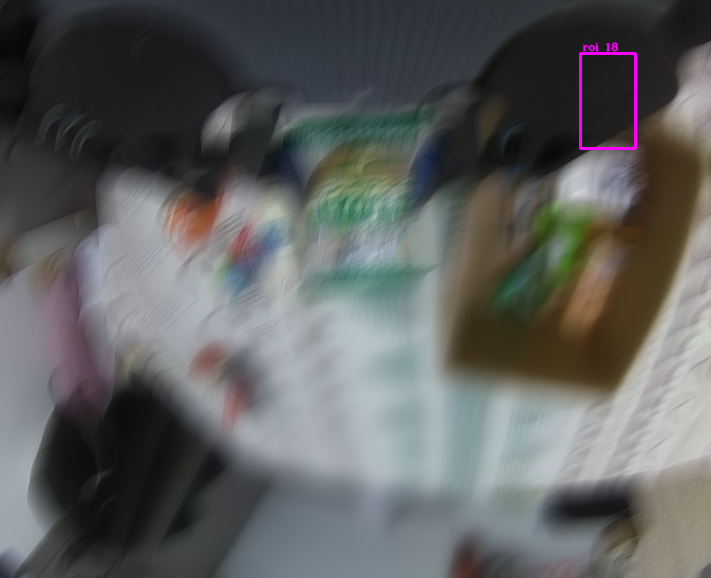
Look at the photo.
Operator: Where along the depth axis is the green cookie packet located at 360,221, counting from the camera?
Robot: Roughly 14.1 centimeters
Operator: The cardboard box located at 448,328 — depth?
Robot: Roughly 21.7 centimeters
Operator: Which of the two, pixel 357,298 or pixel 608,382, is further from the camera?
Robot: Pixel 357,298
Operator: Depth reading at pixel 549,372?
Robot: Roughly 22.1 centimeters
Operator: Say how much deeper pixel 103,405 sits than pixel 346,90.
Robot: Roughly 47.7 centimeters
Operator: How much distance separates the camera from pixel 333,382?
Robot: Roughly 39.3 centimeters
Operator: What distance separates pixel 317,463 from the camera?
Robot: Roughly 48.2 centimeters
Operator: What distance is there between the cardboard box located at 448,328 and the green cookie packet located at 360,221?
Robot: Roughly 11.2 centimeters
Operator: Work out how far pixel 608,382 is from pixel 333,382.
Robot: Roughly 30.4 centimeters
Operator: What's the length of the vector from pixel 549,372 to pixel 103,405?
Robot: Roughly 80.8 centimeters
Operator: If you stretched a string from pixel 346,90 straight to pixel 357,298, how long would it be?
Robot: Roughly 28.3 centimeters
